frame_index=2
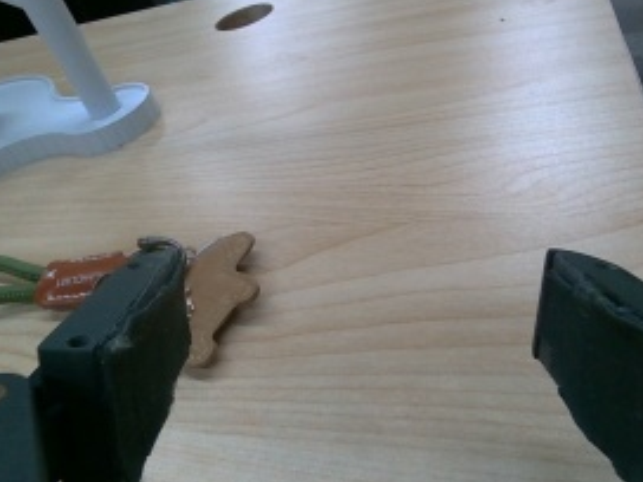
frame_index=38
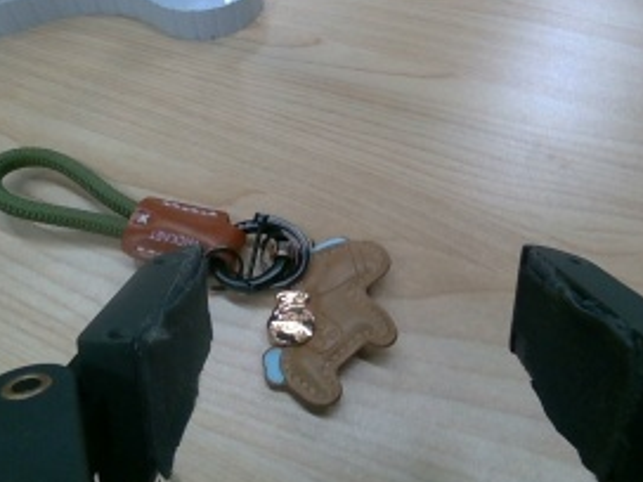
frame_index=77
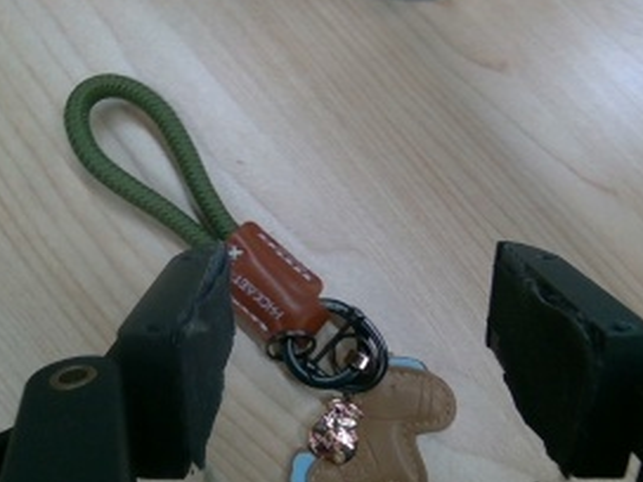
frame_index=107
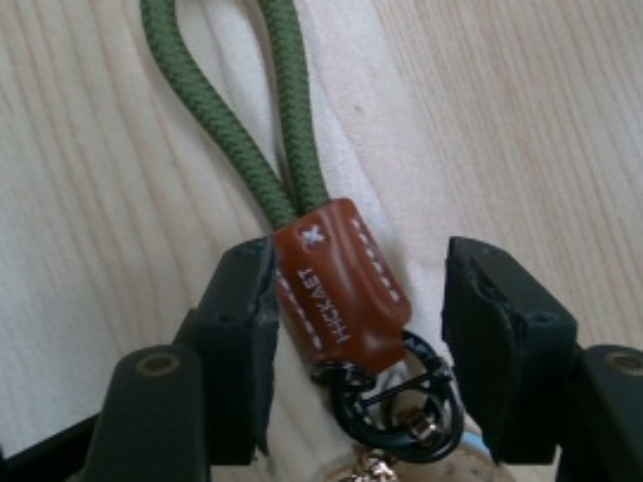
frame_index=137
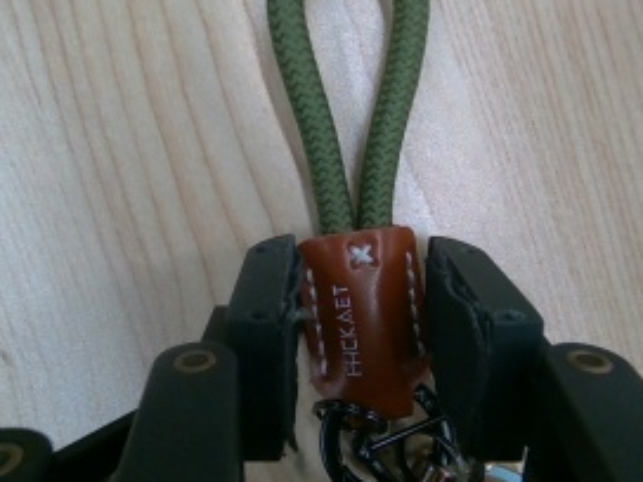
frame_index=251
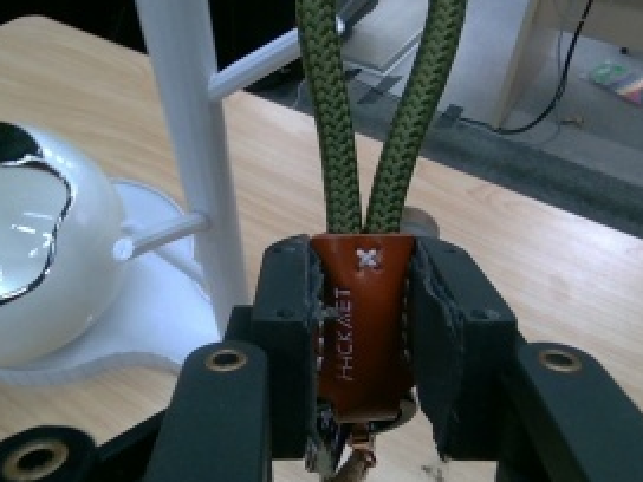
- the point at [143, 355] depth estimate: 0.30 m.
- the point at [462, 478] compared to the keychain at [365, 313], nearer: The keychain at [365, 313].
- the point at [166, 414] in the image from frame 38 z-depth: 0.07 m.
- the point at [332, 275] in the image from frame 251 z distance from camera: 0.10 m.
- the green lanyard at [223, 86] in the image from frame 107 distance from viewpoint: 0.12 m.
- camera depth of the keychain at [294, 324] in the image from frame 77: 0.15 m.
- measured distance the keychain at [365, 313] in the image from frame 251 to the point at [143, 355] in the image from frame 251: 0.24 m.
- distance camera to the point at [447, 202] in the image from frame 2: 0.19 m.
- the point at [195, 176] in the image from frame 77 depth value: 0.16 m.
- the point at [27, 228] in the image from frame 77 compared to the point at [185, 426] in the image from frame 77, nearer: The point at [185, 426] in the image from frame 77.
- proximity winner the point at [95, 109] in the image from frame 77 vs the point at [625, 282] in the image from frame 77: The point at [95, 109] in the image from frame 77.
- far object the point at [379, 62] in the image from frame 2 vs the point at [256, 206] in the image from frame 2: The point at [379, 62] in the image from frame 2.
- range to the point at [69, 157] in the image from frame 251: 0.27 m.
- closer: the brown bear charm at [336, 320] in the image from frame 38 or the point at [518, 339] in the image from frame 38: The point at [518, 339] in the image from frame 38.
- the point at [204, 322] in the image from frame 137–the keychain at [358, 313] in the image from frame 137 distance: 0.04 m.
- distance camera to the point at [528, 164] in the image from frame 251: 1.47 m.
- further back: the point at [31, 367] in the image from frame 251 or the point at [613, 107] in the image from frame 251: The point at [613, 107] in the image from frame 251.
